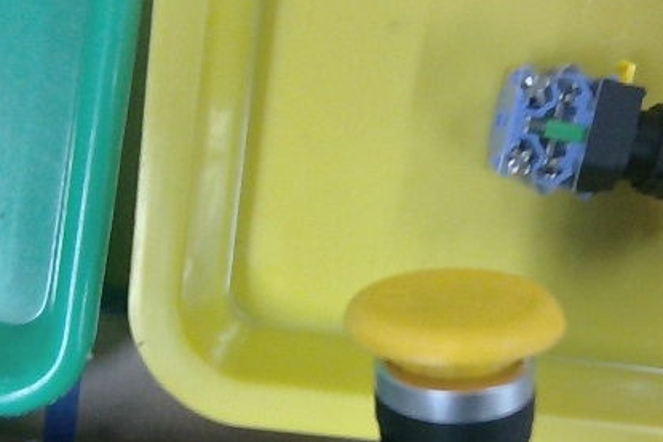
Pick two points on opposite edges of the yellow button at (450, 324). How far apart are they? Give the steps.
Actual size ≈ 3.8 cm
Edge pixels: (345, 324), (564, 324)
Apparent size = 564 - 345 = 219 px
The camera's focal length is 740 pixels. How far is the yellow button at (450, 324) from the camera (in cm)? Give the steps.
Depth = focal length × actual size / apparent size = 740 × 3.8 / 219 = 12.8 cm
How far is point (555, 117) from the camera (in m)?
0.24
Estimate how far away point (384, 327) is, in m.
0.13
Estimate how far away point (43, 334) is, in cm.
25.6
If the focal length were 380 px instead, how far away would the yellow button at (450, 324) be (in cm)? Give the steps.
Depth = focal length × actual size / apparent size = 380 × 3.8 / 219 = 6.6 cm
